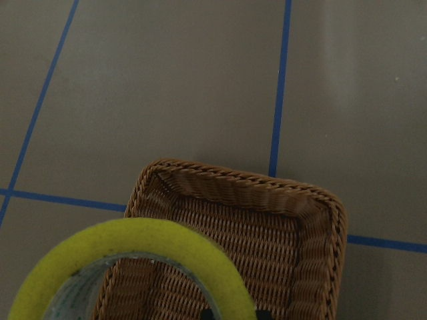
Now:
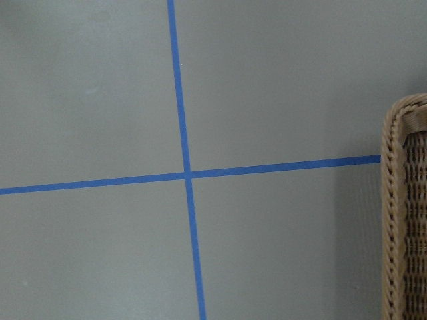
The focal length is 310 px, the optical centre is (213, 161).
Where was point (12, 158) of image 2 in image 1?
out of view
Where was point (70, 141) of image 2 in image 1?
out of view
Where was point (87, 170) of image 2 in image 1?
out of view
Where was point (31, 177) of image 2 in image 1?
out of view
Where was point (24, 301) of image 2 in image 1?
out of view
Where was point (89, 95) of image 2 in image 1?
out of view
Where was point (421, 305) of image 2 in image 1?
out of view
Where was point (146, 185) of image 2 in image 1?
out of view
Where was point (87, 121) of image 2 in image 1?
out of view
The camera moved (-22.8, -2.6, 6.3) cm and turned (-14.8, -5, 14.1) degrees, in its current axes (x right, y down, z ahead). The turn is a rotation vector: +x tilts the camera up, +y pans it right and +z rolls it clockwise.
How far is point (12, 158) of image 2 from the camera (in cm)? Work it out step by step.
Match in image 1: out of view, so can't triangulate
Depth ≈ 52.0 cm
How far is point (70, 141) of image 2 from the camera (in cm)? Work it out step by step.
Match in image 1: out of view, so can't triangulate
Depth ≈ 48.9 cm
